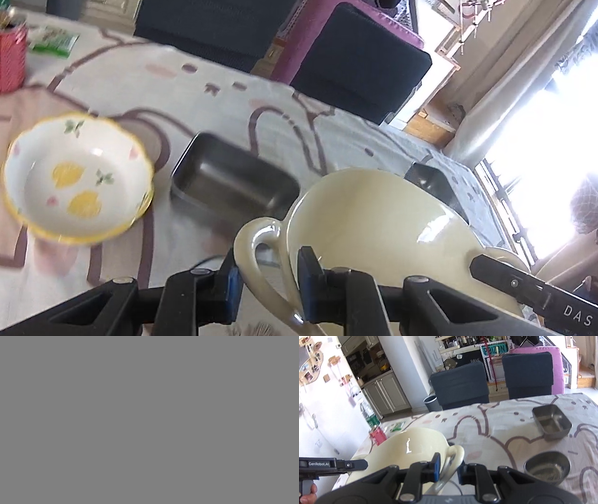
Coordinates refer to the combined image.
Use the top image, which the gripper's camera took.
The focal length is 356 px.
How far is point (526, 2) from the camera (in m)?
2.276
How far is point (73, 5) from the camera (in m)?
1.574
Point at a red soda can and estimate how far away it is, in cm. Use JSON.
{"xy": [2, 49], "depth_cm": 30.1}
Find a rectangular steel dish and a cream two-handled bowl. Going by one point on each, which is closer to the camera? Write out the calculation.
Rectangular steel dish: pixel (233, 185), depth ≈ 43.2 cm
Cream two-handled bowl: pixel (376, 221), depth ≈ 19.5 cm
Compare the depths: 19.5 < 43.2
Closer: cream two-handled bowl
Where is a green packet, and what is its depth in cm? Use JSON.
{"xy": [54, 42], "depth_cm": 43.7}
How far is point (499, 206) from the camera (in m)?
2.525
